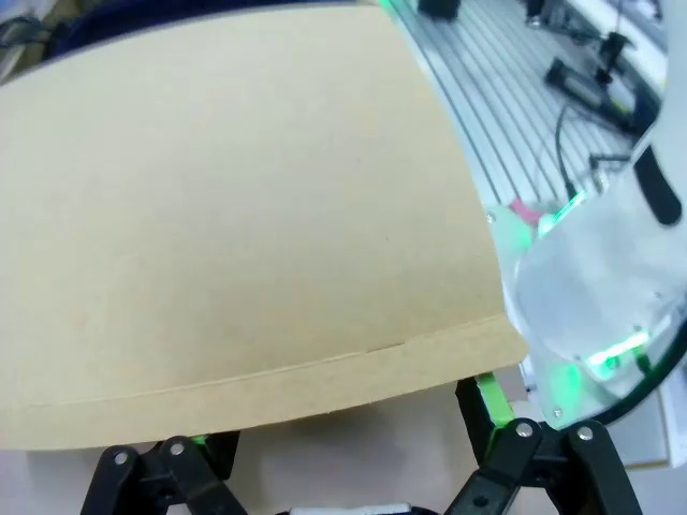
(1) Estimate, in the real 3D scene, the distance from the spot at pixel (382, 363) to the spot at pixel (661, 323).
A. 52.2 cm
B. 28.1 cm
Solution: B
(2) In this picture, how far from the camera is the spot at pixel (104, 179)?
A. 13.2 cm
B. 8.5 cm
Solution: A
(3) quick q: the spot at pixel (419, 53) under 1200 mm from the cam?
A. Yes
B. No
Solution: A
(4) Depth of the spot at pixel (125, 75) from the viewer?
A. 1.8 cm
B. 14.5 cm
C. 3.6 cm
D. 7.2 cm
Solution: B
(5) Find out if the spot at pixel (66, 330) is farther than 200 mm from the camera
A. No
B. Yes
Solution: A
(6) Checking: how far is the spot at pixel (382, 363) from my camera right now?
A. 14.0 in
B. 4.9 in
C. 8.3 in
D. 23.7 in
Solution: B
